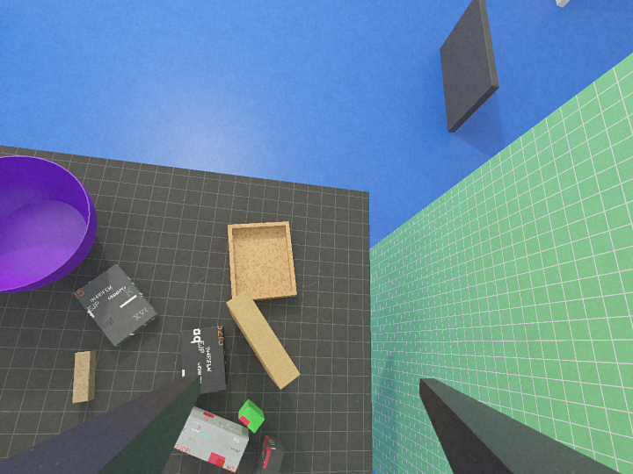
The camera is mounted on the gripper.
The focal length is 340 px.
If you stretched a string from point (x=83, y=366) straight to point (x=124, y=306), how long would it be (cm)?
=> 8
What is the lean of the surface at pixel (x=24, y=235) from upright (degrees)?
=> 90
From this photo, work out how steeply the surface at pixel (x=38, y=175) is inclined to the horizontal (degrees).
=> 69
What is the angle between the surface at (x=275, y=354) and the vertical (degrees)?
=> 90
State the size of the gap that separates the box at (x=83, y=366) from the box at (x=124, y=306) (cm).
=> 2
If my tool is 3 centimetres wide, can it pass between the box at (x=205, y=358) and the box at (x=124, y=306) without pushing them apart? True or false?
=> true
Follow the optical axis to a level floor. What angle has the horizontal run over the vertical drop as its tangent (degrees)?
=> 21
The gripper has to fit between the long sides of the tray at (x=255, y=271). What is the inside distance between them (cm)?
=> 8
